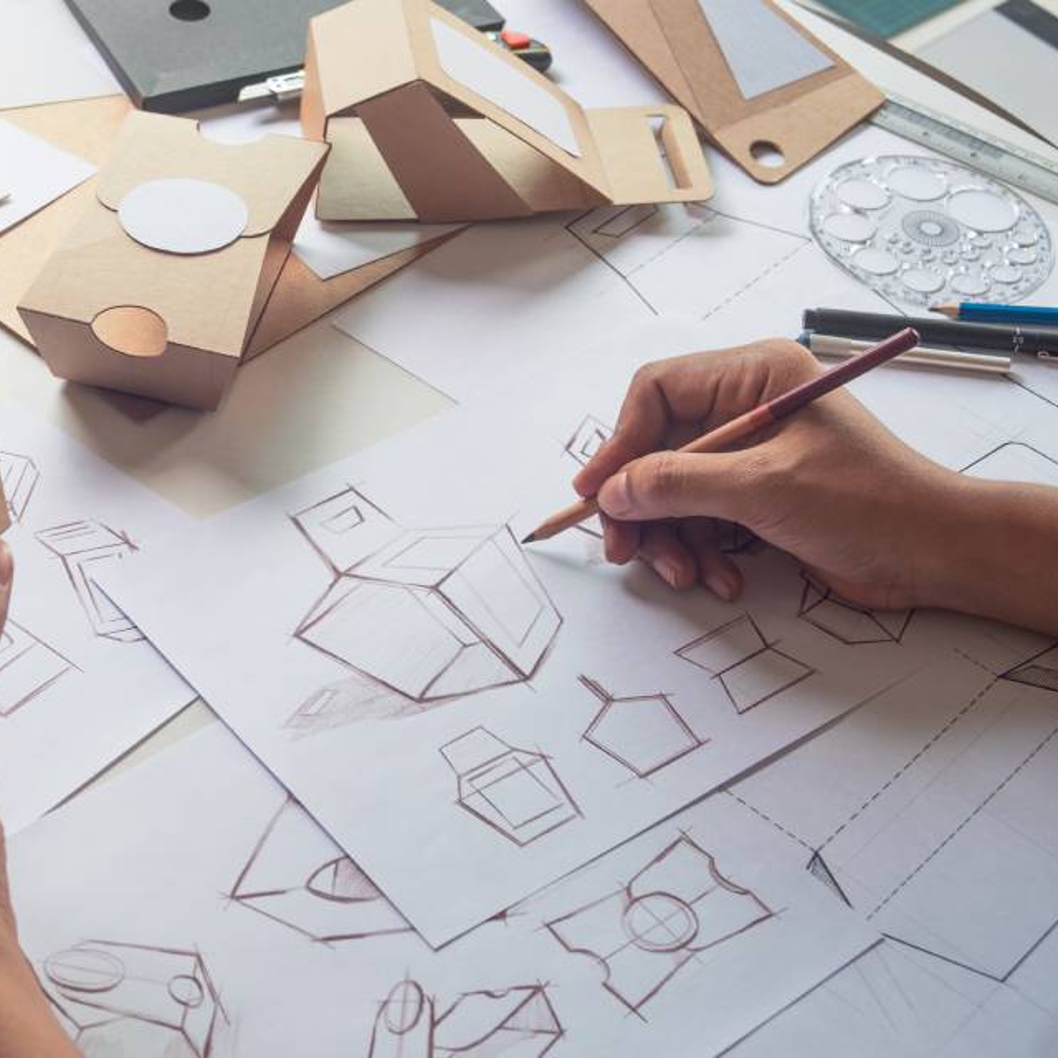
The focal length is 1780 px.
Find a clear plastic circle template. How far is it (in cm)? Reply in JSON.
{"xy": [931, 232], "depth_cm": 78.8}
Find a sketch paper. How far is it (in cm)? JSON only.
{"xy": [493, 653], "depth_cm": 63.8}
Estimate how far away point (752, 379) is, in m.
0.670
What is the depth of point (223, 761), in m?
0.606
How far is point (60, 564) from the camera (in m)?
0.655
